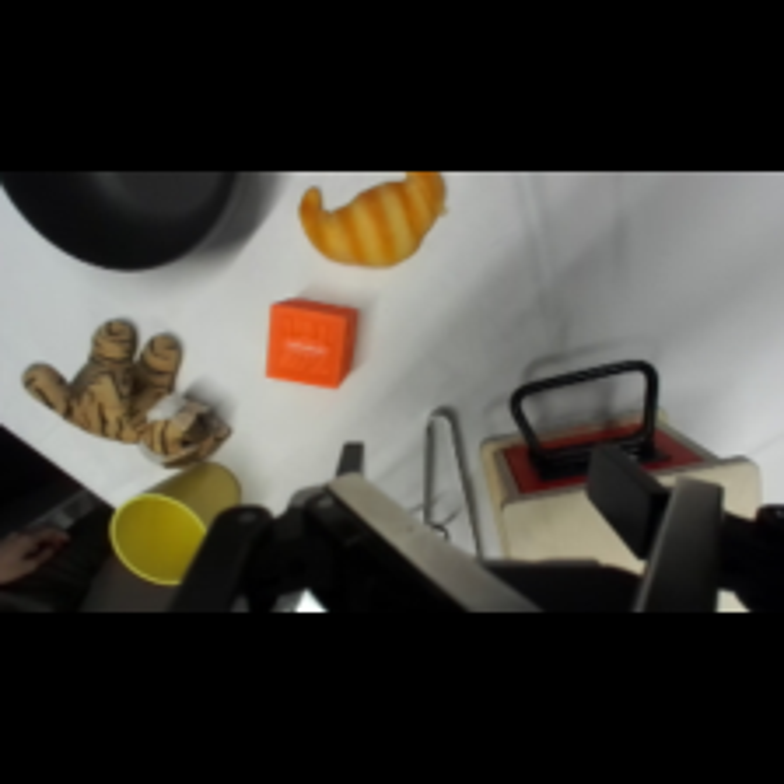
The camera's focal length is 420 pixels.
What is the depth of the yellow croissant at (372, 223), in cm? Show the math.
Actual size ≈ 10.1 cm
Opposite edges: (308, 235), (443, 211)
Size in the image = √((443 - 308)² + (235 - 211)²) = 137 px
Distance = focal length × actual size / size in the image = 420 × 10.1 / 137 = 31.0 cm
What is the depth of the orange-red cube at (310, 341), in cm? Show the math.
Actual size ≈ 5.9 cm
Opposite edges: (305, 384), (316, 304)
Size in the image = √((316 - 305)² + (384 - 304)²) = 81 px
Distance = focal length × actual size / size in the image = 420 × 5.9 / 81 = 30.6 cm
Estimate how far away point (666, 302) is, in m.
0.329
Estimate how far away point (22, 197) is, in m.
0.288
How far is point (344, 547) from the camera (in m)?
0.096
